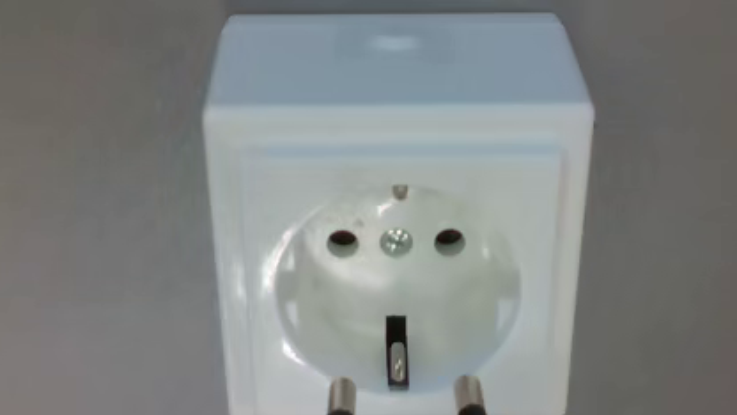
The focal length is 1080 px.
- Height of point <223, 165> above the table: 2 in
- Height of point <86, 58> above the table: 0 in
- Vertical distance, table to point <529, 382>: 2 in
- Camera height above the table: 8 in
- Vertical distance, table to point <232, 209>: 2 in
